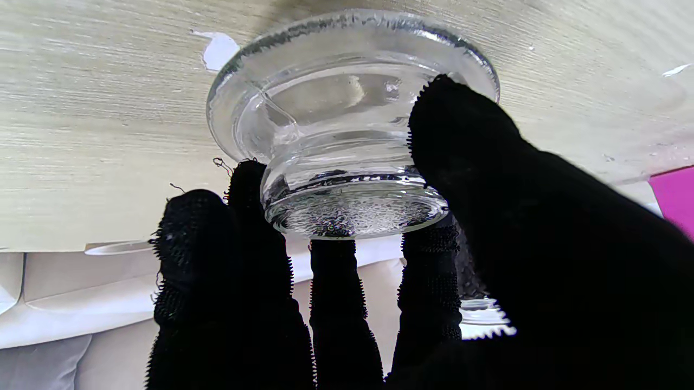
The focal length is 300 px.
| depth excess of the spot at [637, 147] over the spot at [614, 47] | 0.145 m |
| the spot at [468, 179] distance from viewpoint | 0.067 m |
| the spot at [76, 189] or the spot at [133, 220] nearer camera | The spot at [76, 189] |
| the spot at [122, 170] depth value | 0.192 m |
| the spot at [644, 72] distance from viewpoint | 0.148 m |
